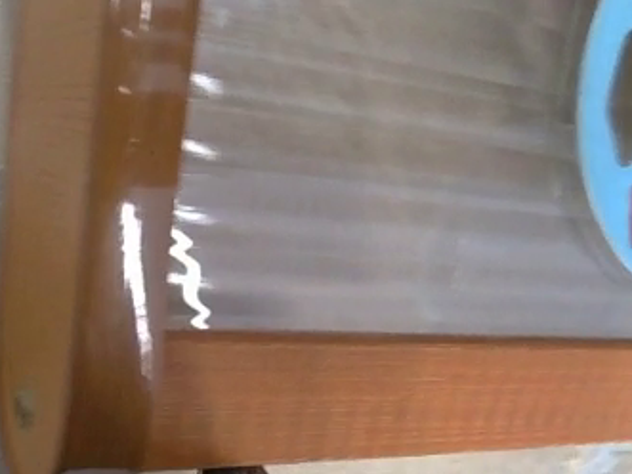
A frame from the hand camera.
1. Find which of the spot at pixel (58, 127) and the spot at pixel (466, 299) lies farther from the camera.
spot at pixel (466, 299)
2. Find which of the spot at pixel (590, 350) and the spot at pixel (254, 193) lies farther from the camera.
spot at pixel (590, 350)
3. Find which of the spot at pixel (256, 224) and the spot at pixel (560, 73) lies farther from the camera.
spot at pixel (560, 73)
4. the depth at the spot at pixel (449, 44), in inches? Leave out the unit.
7
5. How far is the spot at pixel (256, 224) located from the spot at pixel (590, 350), in inches? Leave out the unit.
3
6. What's the as-the-crow-flies distance from the spot at pixel (449, 44) to the spot at pixel (254, 193), in inches? Leave out the unit.
2
